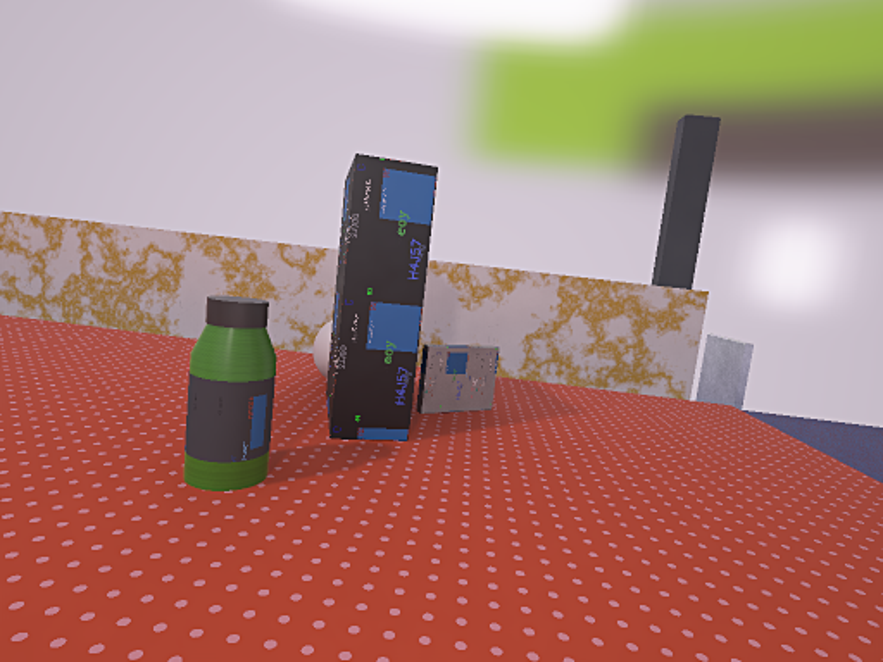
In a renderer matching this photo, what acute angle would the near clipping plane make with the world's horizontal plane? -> 83°
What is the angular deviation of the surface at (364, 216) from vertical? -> 0°
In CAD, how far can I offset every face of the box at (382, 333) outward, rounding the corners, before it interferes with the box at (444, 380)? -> 0.8 inches
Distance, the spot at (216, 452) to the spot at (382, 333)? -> 5.2 inches
